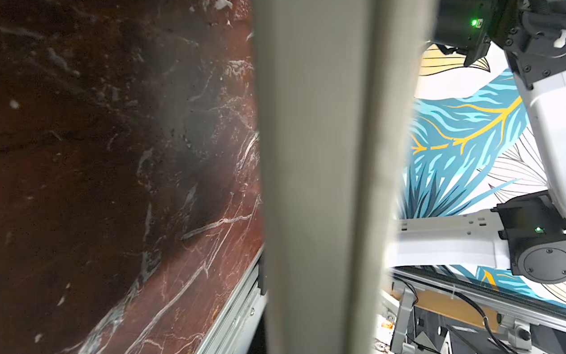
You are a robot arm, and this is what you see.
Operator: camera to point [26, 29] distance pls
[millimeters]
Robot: The camera sees point [26, 29] at a depth of 112 mm.
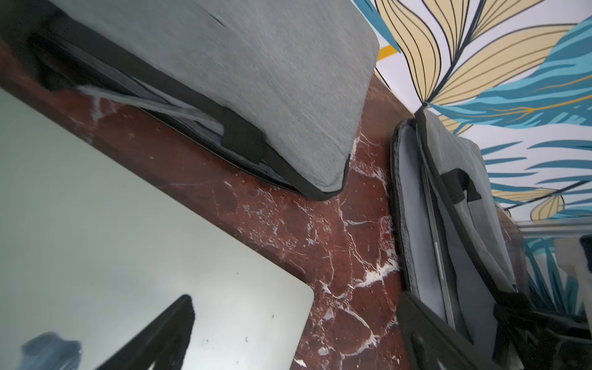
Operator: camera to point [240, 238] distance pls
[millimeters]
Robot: The camera sees point [240, 238] at a depth of 194 mm.
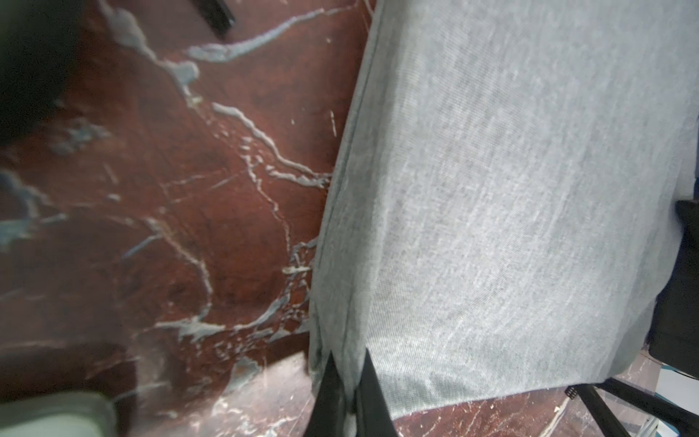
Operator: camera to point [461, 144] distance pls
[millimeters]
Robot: The camera sees point [461, 144] at a depth of 83 mm.
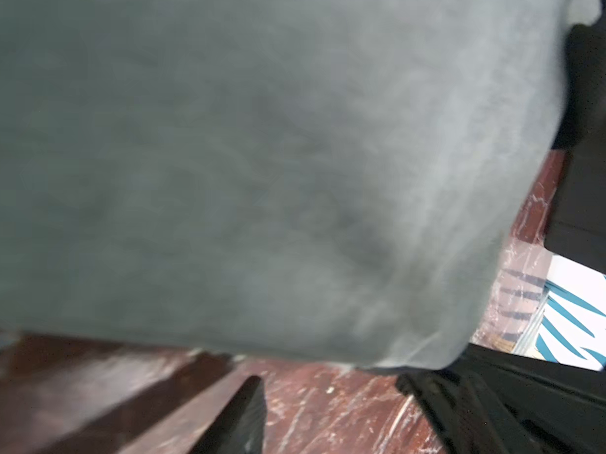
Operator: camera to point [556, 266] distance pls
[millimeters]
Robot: The camera sees point [556, 266] at a depth of 501 mm.
